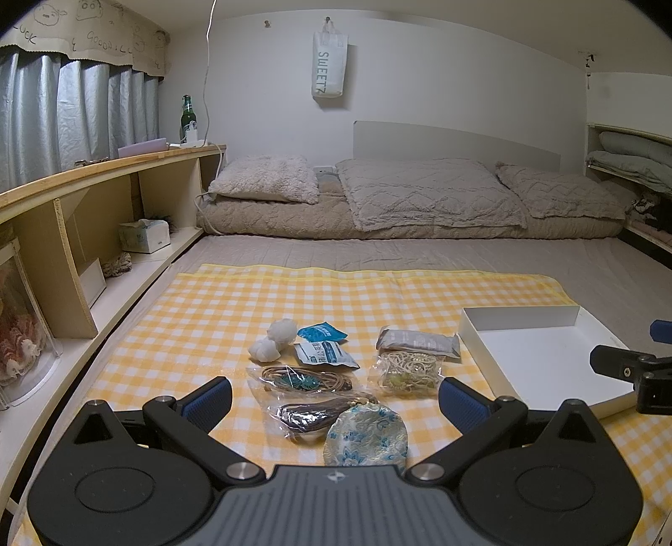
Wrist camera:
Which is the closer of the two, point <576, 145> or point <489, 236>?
point <489, 236>
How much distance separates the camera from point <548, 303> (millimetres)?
639mm
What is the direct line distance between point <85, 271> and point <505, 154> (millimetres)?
1711mm
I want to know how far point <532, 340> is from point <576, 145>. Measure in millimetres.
1573mm
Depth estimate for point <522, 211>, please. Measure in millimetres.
1052mm
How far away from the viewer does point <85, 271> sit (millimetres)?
495mm
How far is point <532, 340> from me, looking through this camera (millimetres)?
509mm
